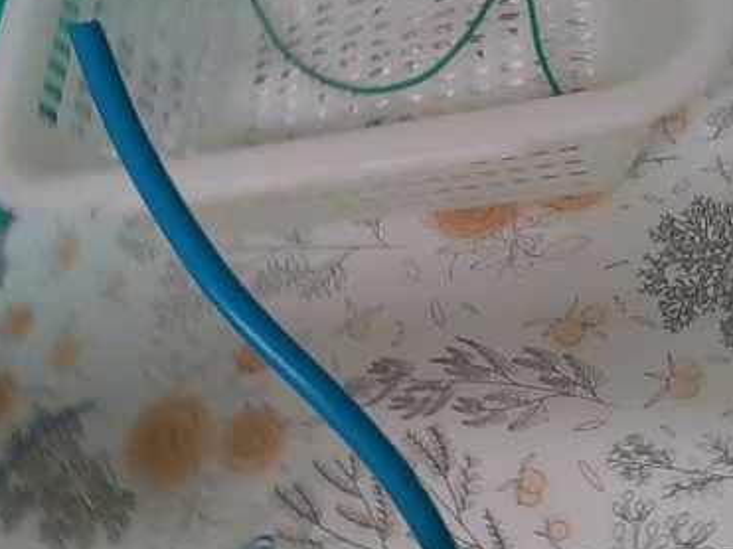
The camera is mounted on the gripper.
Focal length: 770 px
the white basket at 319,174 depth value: 23.9 cm.
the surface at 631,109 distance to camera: 20.7 cm.
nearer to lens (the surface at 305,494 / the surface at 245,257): The surface at 305,494.
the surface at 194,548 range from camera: 31.7 cm.
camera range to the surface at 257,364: 34.2 cm.
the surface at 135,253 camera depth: 39.4 cm.
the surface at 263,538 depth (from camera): 30.7 cm.
